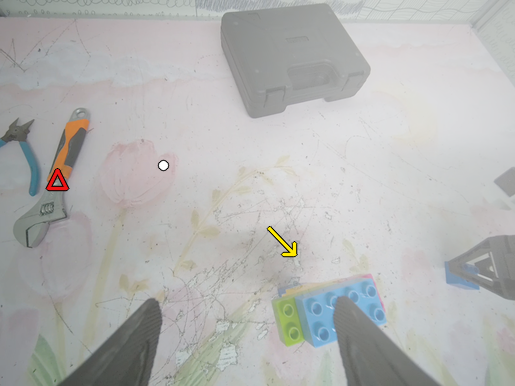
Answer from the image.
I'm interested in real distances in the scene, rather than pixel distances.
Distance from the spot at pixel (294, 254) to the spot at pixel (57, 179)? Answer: 13.6 inches.
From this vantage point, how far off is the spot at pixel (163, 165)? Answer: 13.0 inches.
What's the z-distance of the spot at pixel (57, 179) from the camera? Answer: 11.3 inches.
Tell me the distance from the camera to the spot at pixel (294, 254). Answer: 12.6 inches.
